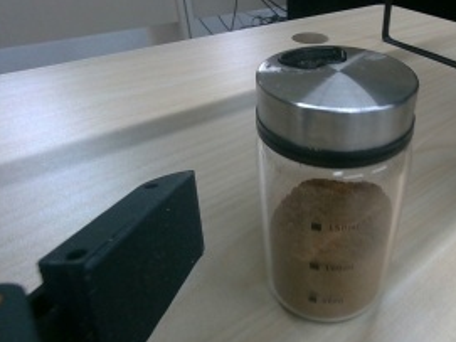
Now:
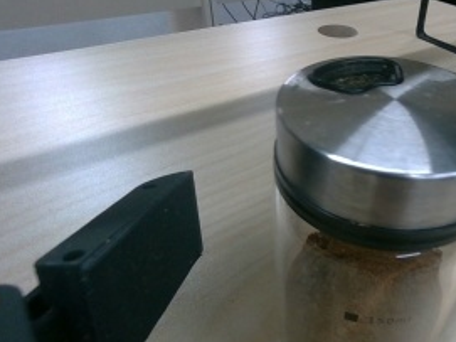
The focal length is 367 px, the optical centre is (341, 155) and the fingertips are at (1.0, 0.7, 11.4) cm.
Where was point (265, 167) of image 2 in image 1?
[249, 153]
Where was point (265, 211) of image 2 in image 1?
[251, 188]
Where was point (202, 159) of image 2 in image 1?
[192, 150]
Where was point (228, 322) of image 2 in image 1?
[224, 271]
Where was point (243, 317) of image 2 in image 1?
[237, 266]
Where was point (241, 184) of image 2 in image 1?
[229, 168]
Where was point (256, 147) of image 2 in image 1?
[241, 138]
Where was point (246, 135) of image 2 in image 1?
[231, 129]
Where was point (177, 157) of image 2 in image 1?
[169, 150]
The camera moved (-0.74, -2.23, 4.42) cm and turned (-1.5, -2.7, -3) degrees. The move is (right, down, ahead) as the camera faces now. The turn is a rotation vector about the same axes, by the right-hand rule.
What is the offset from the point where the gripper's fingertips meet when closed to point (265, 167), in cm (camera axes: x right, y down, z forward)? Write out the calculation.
Same point in image 1: (249, 153)
Lens distortion: small
Corrected for the turn = (249, 153) rotated by (1.5, 2.7, 3) degrees = (268, 139)
Parallax in y = 139 − 167 = -28 px
Pixels from centre = 139 − 155 = -16 px
Depth = (focal length × move down − pixels from centre × move ahead) ÷ parallax = (367 × (-2.23) − (-16) × 4.42) ÷ (-28) = (-818.41 − (-70.72)) ÷ (-28) = -747.69 ÷ (-28) = 26.7 cm
Right of the camera = (x − centre x) × depth ÷ focal length = (265 − 341) × 26.7 ÷ 367 = -5.5 cm
Down from the camera = (y − centre y) × depth ÷ focal length = (167 − 155) × 26.7 ÷ 367 = 0.9 cm
From the fingertips = (right, down, depth) − fingertips = (-5.5, 0.9, 26.7) − (1.0, 0.7, 11.4) = (-6.5, 0.2, 15.3) cm
Is that point where the fingertips would close? no
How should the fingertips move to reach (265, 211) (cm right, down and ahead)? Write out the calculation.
Same point in image 1: (251, 188)
Lens distortion: small
Corrected for the turn = (251, 188) rotated by (1.5, 2.7, 3) degrees = (268, 174)
Parallax in y = 174 − 211 = -37 px
Pixels from centre = 174 − 155 = 19 px
Depth = (focal length × move down − pixels from centre × move ahead) ÷ parallax = (367 × (-2.23) − 19 × 4.42) ÷ (-37) = (-818.41 − 83.98) ÷ (-37) = -902.39 ÷ (-37) = 24.4 cm
Right of the camera = (x − centre x) × depth ÷ focal length = (265 − 341) × 24.4 ÷ 367 = -5.1 cm
Down from the camera = (y − centre y) × depth ÷ focal length = (211 − 155) × 24.4 ÷ 367 = 3.7 cm
From the fingertips = (right, down, depth) − fingertips = (-5.1, 3.7, 24.4) − (1.0, 0.7, 11.4) = (-6.1, 3.0, 13.0) cm
Is that point where the fingertips would close? no
